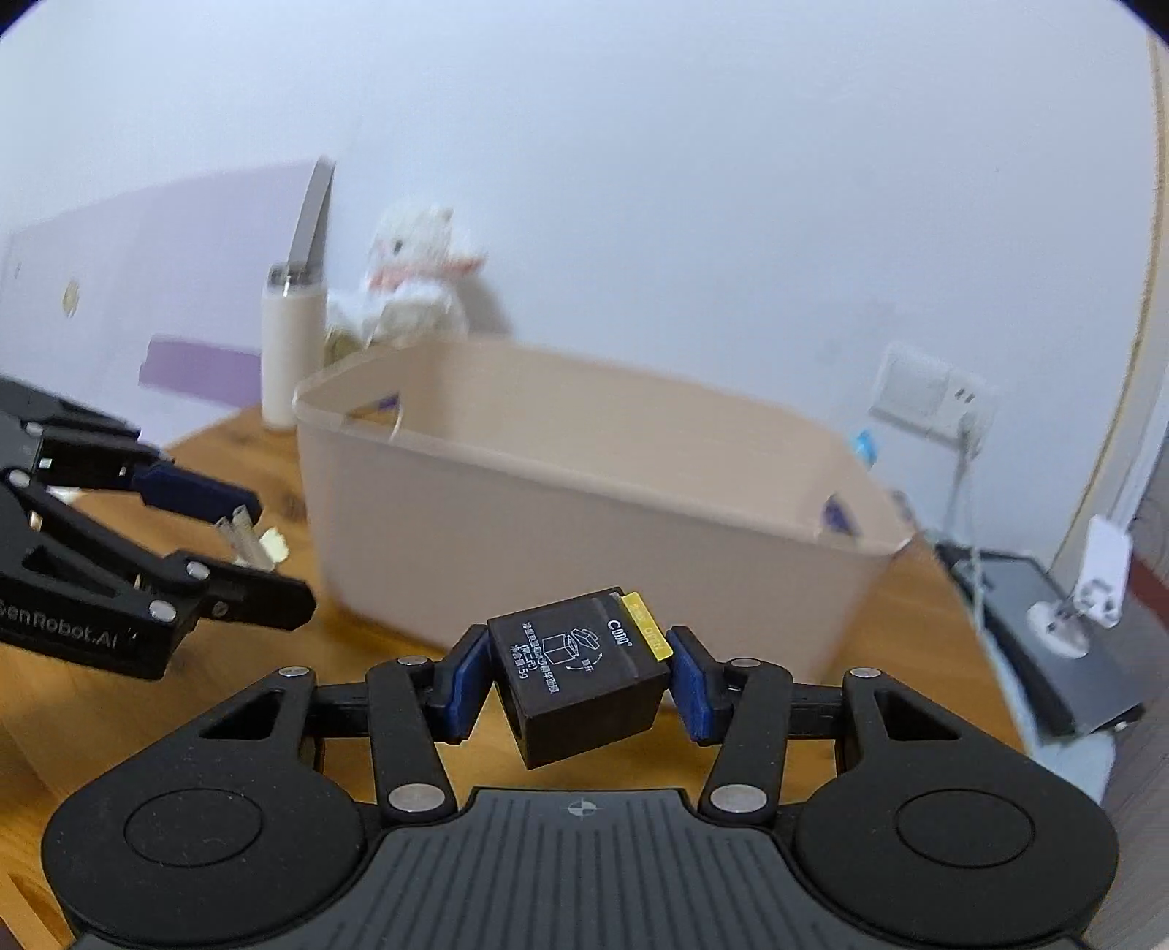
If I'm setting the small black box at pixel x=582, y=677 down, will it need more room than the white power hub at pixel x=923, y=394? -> No.
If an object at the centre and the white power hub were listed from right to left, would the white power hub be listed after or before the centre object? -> Before.
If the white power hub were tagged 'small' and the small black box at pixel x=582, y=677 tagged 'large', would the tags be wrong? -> Yes.
